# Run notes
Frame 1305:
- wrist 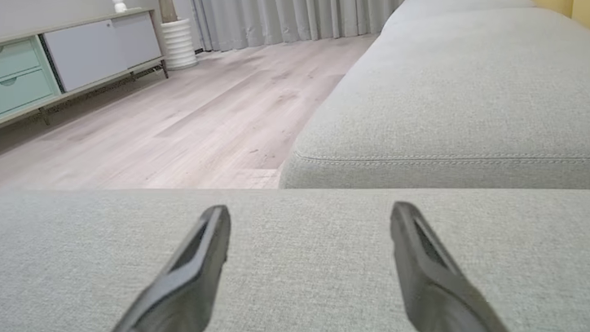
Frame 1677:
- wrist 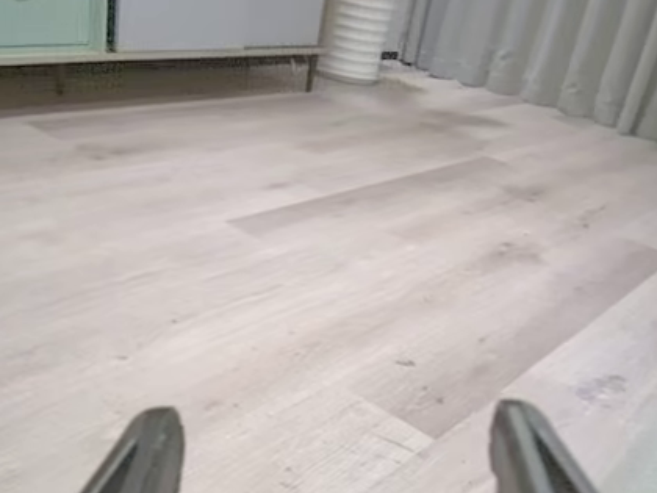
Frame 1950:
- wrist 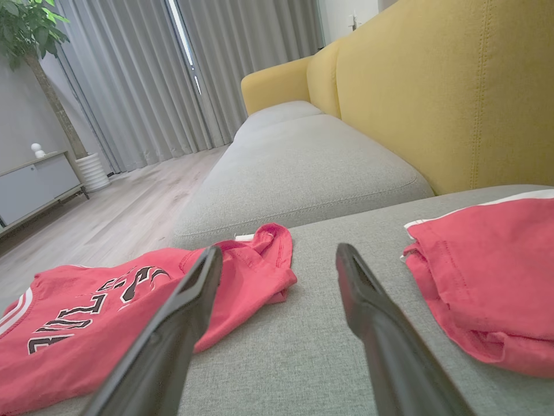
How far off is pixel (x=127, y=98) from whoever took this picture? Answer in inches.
133.7
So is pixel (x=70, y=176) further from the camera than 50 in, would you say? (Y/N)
Y
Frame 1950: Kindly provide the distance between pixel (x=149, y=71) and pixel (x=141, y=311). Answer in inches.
145.9
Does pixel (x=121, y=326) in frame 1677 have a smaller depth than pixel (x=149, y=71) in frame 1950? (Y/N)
Y
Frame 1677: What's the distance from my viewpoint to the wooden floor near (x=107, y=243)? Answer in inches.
57.5
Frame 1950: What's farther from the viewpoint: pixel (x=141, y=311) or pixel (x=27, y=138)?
pixel (x=27, y=138)
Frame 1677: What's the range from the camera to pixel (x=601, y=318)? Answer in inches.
61.0
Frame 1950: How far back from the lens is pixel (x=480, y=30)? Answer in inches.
16.6
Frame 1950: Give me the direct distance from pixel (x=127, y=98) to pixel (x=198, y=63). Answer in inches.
37.0
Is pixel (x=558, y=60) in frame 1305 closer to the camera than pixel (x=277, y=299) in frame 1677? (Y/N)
Y
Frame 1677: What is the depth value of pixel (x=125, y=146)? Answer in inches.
78.2
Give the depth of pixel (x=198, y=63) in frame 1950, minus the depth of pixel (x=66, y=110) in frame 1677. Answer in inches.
43.2
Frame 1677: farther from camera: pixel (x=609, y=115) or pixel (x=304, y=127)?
pixel (x=609, y=115)
